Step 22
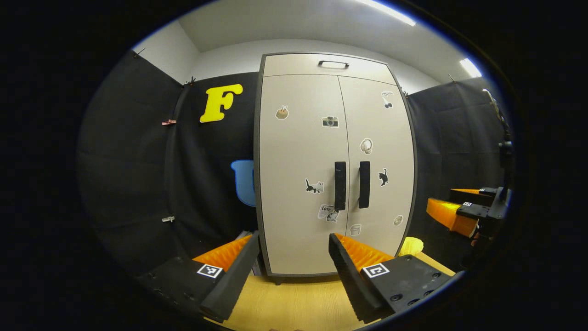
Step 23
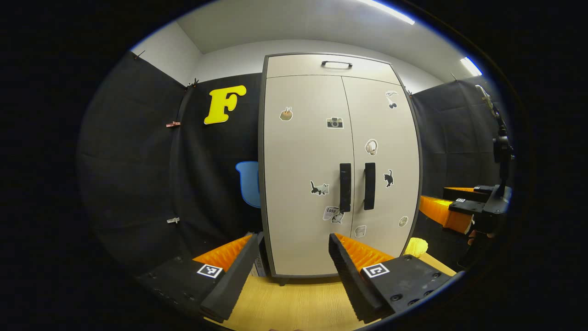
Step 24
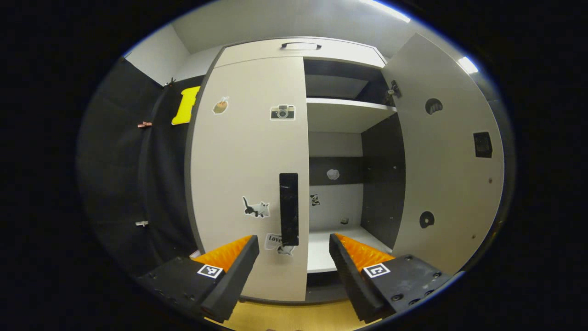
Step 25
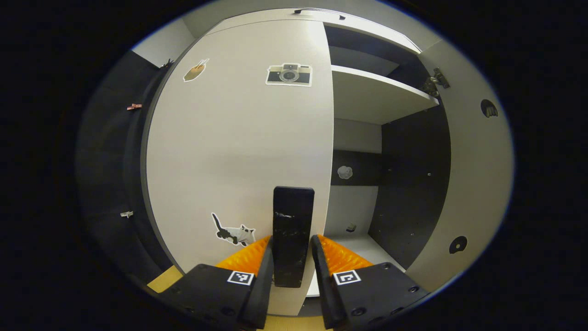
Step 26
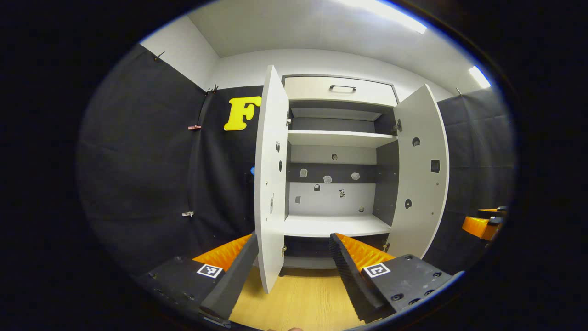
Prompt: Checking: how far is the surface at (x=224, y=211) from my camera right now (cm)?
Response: 81.1 cm.

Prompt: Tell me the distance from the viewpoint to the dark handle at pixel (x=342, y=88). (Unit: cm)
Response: 49.8 cm.

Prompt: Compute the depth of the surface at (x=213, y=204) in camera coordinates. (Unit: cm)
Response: 81.8 cm.

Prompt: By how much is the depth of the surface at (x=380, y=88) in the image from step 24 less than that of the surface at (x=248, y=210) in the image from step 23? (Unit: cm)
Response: 50.2 cm.

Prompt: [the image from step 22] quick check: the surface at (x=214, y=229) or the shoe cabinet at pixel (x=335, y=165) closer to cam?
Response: The shoe cabinet at pixel (x=335, y=165).

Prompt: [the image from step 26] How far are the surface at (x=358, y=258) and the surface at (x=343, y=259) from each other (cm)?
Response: 1.3 cm.

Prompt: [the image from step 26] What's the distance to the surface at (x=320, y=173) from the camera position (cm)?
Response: 71.0 cm.

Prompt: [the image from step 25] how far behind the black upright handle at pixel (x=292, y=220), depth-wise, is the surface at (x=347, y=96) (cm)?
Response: 15.3 cm.

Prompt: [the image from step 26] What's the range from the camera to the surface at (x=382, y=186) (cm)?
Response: 58.4 cm.

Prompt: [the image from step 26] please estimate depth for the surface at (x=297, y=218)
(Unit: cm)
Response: 62.6 cm.

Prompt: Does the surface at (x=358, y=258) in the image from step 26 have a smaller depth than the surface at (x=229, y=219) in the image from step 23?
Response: Yes.

